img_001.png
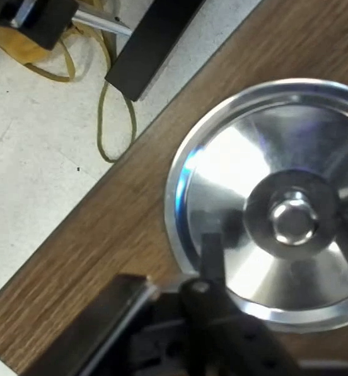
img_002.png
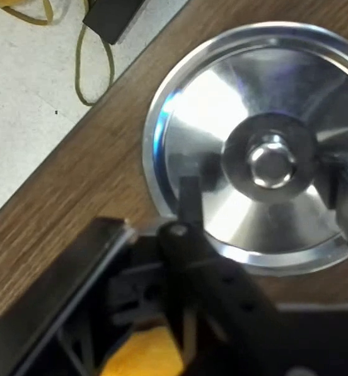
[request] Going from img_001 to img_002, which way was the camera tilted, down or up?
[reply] down
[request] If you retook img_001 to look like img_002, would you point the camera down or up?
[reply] down
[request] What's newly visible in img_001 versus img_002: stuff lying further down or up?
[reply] up
